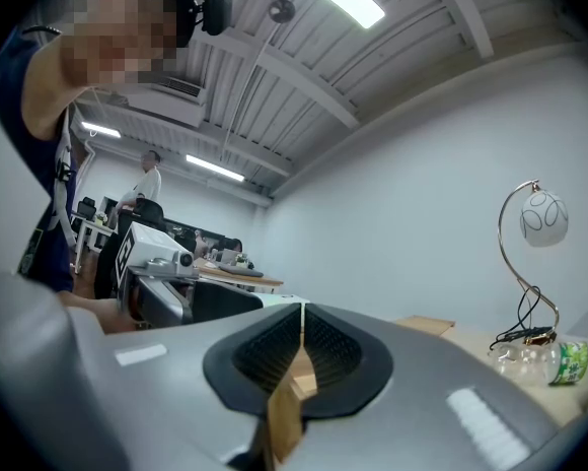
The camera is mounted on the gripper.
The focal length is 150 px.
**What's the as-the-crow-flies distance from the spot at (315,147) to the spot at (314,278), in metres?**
2.05 m.

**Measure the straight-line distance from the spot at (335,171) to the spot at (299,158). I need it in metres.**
1.11 m.

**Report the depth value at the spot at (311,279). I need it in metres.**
1.85 m.

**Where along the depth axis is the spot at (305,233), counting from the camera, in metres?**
2.19 m.

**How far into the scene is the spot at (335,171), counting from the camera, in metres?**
1.91 m.

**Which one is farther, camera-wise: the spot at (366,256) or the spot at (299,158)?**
The spot at (299,158).

